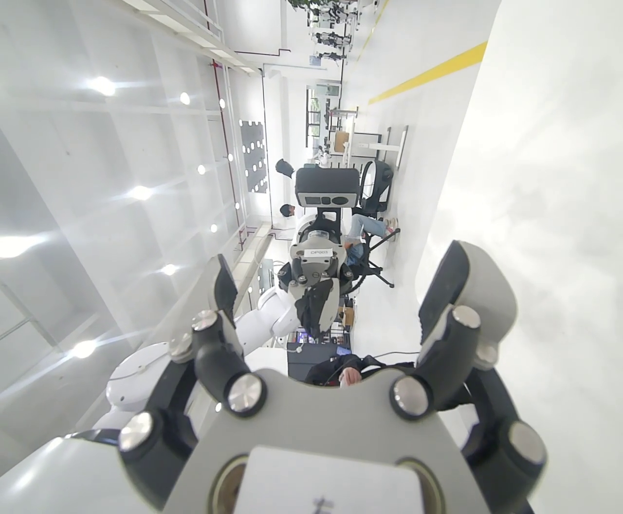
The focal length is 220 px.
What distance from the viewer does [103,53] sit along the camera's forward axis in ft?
10.636

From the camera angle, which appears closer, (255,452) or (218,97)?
(255,452)

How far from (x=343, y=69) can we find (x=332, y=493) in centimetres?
740.7

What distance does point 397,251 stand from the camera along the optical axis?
2.493 metres

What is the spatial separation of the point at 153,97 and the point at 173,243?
109.70 inches

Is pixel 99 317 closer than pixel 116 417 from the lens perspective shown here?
No

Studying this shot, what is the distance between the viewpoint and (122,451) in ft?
0.182

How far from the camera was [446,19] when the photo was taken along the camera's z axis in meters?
1.723

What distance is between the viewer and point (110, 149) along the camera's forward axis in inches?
134.74

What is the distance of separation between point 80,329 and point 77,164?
237.0cm

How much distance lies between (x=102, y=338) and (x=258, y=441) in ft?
16.941

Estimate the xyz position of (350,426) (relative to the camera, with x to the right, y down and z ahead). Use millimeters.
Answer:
(5, 46, 53)

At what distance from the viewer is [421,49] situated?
2160 mm

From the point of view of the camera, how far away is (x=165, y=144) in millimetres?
4355

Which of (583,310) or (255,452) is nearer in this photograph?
(255,452)

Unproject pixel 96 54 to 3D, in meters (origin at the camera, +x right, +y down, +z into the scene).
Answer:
(-3.435, -2.734, 3.154)

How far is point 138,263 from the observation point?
394.3 centimetres

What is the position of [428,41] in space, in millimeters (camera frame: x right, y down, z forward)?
(914, -1845, 2015)

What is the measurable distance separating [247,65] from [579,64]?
750.0 cm

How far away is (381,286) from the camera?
3029mm

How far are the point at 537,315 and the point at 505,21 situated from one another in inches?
16.67

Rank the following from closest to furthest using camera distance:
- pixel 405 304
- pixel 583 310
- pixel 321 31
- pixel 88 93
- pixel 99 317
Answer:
pixel 583 310 < pixel 405 304 < pixel 88 93 < pixel 99 317 < pixel 321 31

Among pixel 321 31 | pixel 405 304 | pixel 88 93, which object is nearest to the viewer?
pixel 405 304
